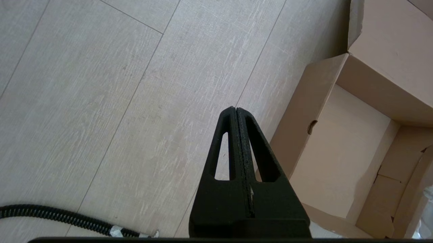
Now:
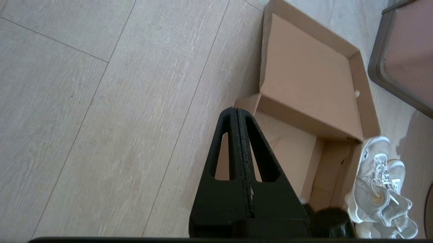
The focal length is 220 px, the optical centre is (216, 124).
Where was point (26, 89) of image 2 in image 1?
[81, 57]
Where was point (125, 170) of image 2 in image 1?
[171, 151]
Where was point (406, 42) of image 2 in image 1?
out of view
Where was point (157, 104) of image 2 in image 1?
[210, 84]
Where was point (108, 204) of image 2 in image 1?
[152, 183]
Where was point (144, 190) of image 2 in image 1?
[188, 174]
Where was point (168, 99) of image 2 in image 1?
[221, 79]
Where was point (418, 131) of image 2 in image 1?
out of view
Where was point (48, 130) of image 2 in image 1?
[100, 101]
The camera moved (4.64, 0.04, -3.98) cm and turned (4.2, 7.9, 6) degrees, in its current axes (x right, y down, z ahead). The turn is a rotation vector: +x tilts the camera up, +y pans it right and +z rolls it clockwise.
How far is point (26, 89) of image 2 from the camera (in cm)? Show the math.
Same point in image 1: (81, 57)
Lens distortion: small
Corrected for the turn = (81, 57) rotated by (-4.2, -7.9, -6) degrees = (32, 86)
Parallax in x = 32 - 26 = 6 px, too small to triangulate
Depth by eye ≈ 37.1 cm
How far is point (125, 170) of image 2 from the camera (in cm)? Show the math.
Same point in image 1: (171, 151)
Lens distortion: small
Corrected for the turn = (171, 151) rotated by (-4.2, -7.9, -6) degrees = (142, 175)
Parallax in x = 142 - 125 = 17 px
Pixels from centre = 142 - 216 = -74 px
Depth = (focal length · move right - pixels from centre · move ahead) / parallax = (220 · 4.64 - (-74) · (-3.98)) / 17 = (1020.8 - 294.52) / 17 = 726.28 / 17 = 42.7 cm
